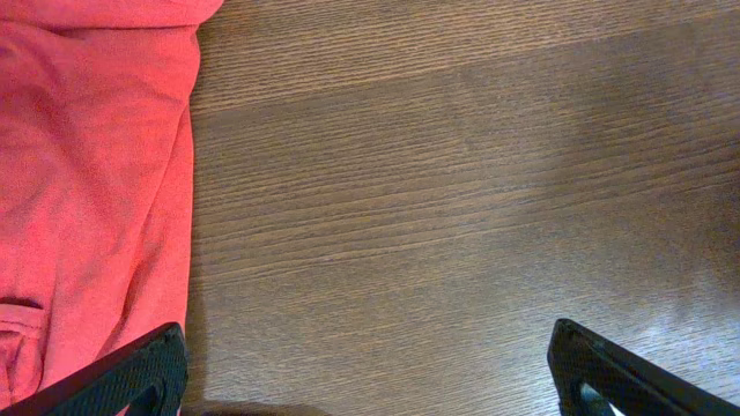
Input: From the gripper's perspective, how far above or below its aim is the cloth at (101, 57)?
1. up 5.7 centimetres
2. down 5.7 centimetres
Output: 1.
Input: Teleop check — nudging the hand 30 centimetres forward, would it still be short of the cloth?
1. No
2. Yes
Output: 1.
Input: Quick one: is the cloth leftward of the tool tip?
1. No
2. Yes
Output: 2.
